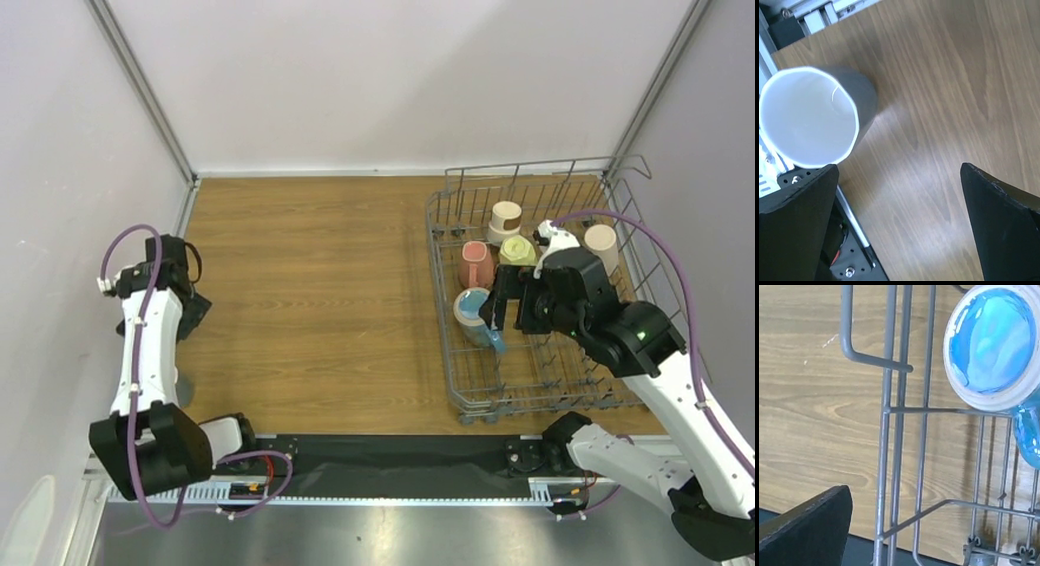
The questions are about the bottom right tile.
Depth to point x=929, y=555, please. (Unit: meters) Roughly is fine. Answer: Roughly 0.41 m from the viewpoint.
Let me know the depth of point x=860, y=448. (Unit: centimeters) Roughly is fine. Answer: The depth is 46 cm.
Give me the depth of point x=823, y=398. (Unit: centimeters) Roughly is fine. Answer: About 49 cm from the camera.
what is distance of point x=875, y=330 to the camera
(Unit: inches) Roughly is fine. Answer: About 17 in from the camera.
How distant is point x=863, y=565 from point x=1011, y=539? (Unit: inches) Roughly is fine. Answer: Estimated: 7 in.
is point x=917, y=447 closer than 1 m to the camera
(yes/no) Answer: yes
